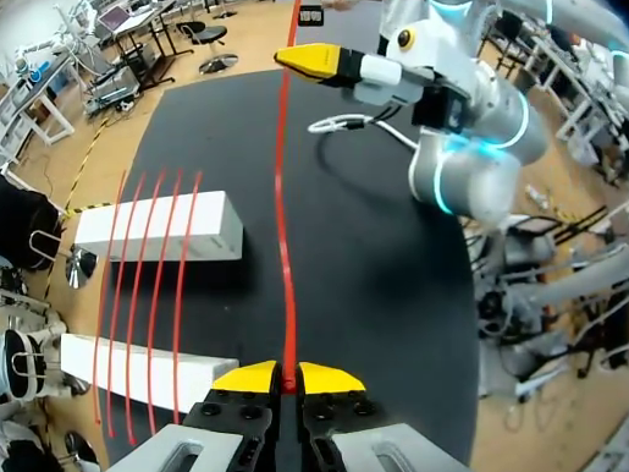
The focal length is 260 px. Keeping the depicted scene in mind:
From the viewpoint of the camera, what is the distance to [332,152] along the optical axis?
1.589ft

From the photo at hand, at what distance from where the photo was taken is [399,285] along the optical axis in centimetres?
38.9

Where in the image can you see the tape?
(280, 195)

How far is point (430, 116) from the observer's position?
0.22 meters

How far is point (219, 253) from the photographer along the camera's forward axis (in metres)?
0.36

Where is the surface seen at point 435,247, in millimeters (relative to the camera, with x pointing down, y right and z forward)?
(17, 210, 414)

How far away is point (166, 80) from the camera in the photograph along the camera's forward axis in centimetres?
181.6

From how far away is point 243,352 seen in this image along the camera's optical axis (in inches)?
13.57

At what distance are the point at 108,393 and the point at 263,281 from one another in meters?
0.29

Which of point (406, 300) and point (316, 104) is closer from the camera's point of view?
point (406, 300)

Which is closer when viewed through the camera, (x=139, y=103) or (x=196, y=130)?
(x=196, y=130)

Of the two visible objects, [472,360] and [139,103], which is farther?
[139,103]

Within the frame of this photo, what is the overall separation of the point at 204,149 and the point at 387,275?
0.43m

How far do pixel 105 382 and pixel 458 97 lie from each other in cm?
52.8

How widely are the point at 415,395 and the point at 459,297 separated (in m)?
0.17

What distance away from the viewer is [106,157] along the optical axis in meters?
1.53

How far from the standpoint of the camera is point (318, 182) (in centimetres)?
45.6

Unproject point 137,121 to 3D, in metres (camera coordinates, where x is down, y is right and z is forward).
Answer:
(-1.009, -1.466, 1.663)
